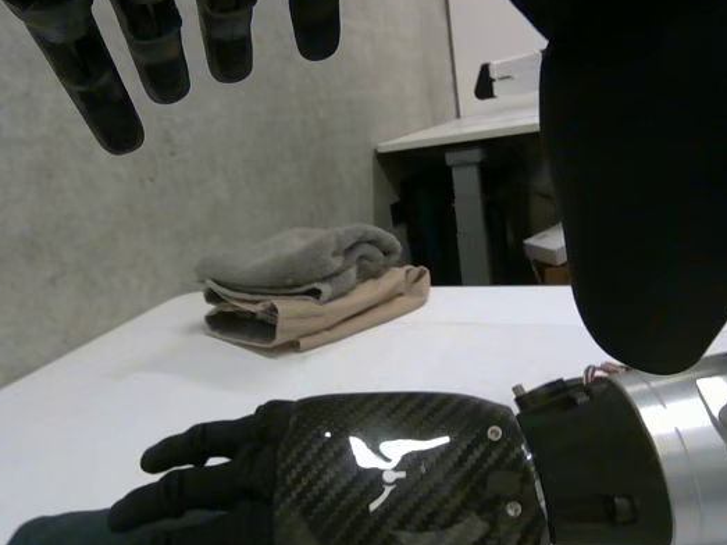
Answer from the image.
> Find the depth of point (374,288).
0.682 metres
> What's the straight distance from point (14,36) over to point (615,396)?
0.829 metres
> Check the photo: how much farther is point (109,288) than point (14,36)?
0.132 metres
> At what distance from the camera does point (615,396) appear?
0.220 metres
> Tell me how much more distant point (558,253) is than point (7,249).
1.102 metres
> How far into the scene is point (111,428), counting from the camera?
0.523 metres
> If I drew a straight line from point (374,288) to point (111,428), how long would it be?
0.334 metres
